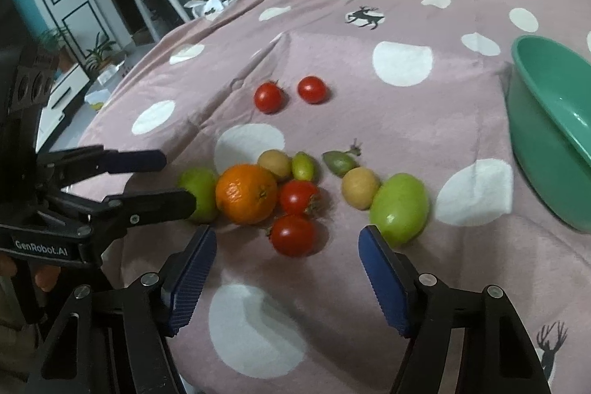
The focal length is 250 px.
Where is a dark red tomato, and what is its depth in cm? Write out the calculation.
Pixel: (312, 90)
Opposite edges: (301, 97), (324, 82)
Apparent size = sqrt((324 - 301)^2 + (97 - 82)^2) = 27 px
Real size: about 2.8 cm
Depth = focal length * real size / apparent size = 250 * 2.8 / 27 = 25.9 cm
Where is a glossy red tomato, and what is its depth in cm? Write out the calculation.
Pixel: (269, 97)
Opposite edges: (258, 87), (279, 109)
Apparent size = sqrt((279 - 258)^2 + (109 - 87)^2) = 30 px
Real size: about 3.1 cm
Depth = focal length * real size / apparent size = 250 * 3.1 / 30 = 25.8 cm
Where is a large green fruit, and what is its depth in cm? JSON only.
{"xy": [402, 205], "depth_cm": 13.6}
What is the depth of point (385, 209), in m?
0.139
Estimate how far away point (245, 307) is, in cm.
13.2
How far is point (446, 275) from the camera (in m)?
0.108
